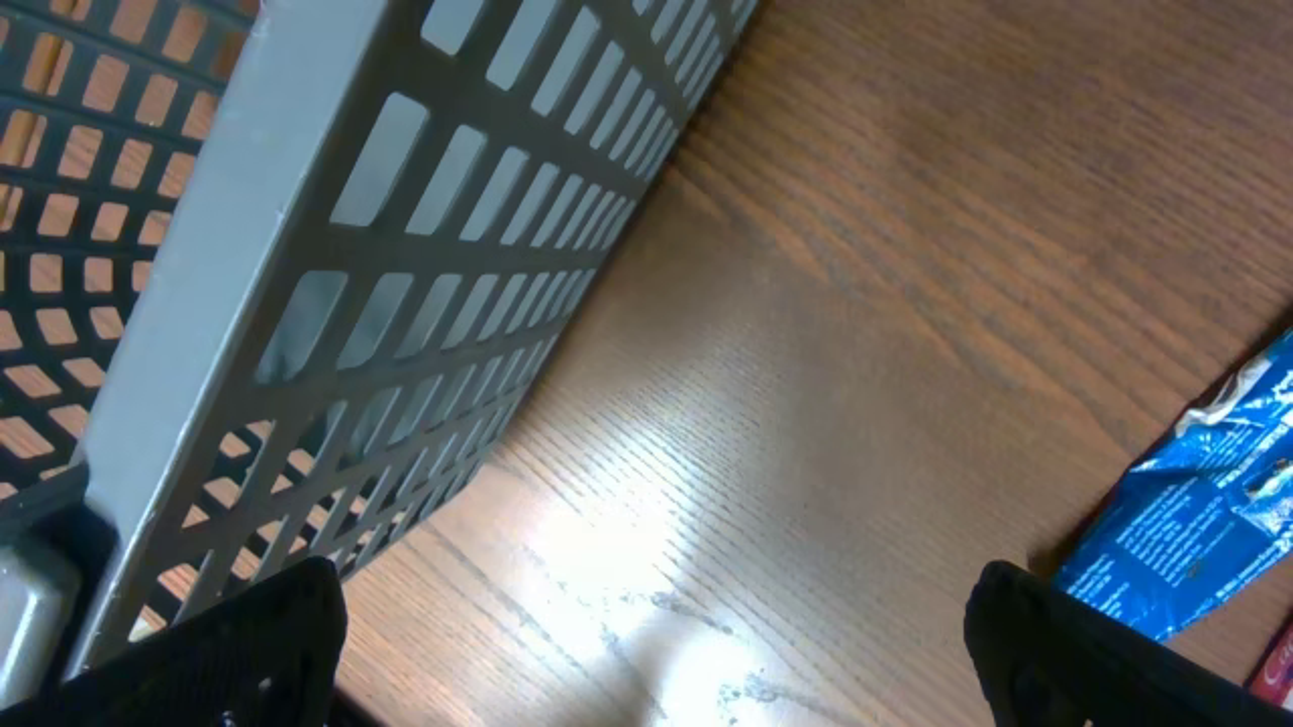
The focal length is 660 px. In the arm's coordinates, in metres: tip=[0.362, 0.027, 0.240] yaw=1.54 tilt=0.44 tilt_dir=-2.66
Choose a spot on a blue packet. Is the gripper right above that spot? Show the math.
Blue packet: at (1192, 532)
Going straight down, the gripper lands at: (762, 396)
Error right in the picture ≈ 0.185 m
Error up in the picture ≈ -0.048 m
Picture right, in the arm's axes = (cos(yaw), sin(yaw)) = (cos(1.54), sin(1.54)) = (0.031, 1.000)
Picture up, in the arm's axes = (-sin(yaw), cos(yaw)) = (-1.000, 0.031)
Move = error right × picture right + error up × picture up = 0.185 × (0.031, 1.000) + (-0.048) × (-1.000, 0.031) = (0.054, 0.184) m
Target = tip + move = (0.362, 0.027) + (0.054, 0.184) = (0.416, 0.211) m
Length of the move = √(0.054² + 0.184²) = 0.192 m
Lined up (within 0.02 m)? 0.192 ≥ 0.02, so no
